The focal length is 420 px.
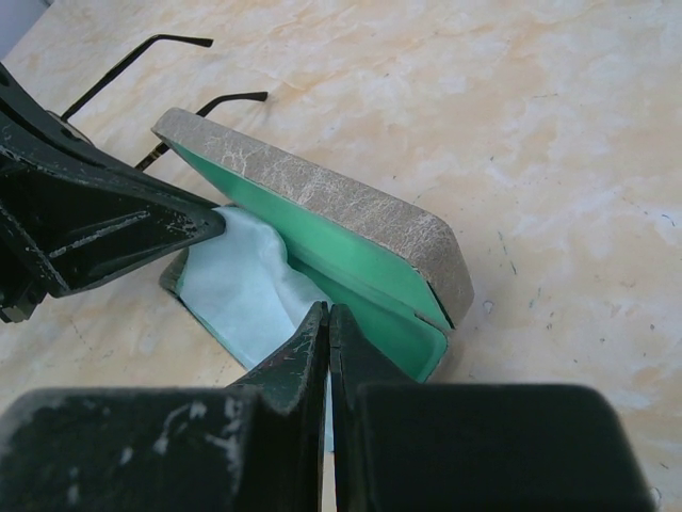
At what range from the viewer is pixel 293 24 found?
1.183 feet

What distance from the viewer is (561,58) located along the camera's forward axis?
23.8 cm

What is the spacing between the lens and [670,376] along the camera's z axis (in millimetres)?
149

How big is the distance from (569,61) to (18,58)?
701 mm

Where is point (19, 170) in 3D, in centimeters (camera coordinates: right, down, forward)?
(-13.0, -3.6, 16.7)

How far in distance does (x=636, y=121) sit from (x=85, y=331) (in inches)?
13.29

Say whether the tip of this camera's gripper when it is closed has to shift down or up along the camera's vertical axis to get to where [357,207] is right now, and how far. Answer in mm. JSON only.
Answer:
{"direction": "up", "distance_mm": 36}

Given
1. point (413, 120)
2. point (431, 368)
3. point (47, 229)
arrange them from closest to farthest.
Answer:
1. point (431, 368)
2. point (47, 229)
3. point (413, 120)

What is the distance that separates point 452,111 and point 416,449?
0.809ft

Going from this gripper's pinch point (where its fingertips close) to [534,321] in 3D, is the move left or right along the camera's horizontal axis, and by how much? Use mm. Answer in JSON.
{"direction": "right", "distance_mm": 85}

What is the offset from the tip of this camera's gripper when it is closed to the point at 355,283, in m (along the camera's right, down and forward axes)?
(0.010, -0.009, 0.043)

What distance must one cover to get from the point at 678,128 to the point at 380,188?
144mm

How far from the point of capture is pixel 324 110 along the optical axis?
0.950ft

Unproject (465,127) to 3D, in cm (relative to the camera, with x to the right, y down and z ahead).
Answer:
(7.1, -7.5, 23.8)

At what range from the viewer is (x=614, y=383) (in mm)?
154

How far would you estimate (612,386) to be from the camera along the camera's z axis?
154mm

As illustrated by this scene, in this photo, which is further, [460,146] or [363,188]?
[460,146]

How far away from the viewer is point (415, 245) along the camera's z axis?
0.116m

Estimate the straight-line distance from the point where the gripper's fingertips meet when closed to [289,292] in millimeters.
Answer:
48

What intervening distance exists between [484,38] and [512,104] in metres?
0.064

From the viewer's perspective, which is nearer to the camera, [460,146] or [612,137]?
[612,137]

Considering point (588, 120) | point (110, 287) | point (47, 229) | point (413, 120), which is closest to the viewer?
point (47, 229)

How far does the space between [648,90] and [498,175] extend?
0.279 ft

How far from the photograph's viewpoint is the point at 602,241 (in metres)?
0.180

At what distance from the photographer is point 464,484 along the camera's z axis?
30mm

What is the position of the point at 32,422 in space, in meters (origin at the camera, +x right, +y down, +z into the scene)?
(-0.024, 0.013, 0.033)

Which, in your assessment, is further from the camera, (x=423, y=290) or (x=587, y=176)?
(x=587, y=176)
